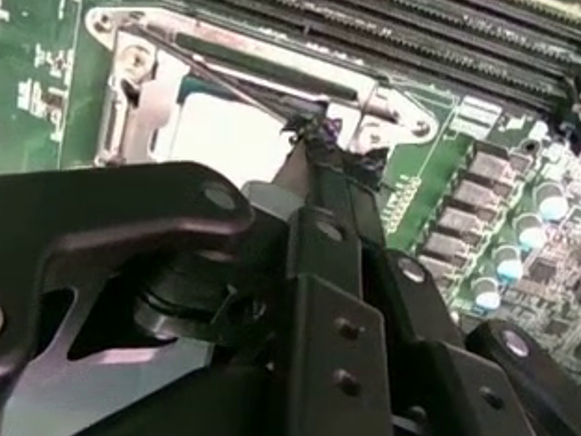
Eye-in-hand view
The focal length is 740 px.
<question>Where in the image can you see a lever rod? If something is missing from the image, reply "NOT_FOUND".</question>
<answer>(233, 90)</answer>
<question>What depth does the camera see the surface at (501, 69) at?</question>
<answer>200 mm.</answer>
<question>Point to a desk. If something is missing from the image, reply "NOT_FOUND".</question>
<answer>NOT_FOUND</answer>
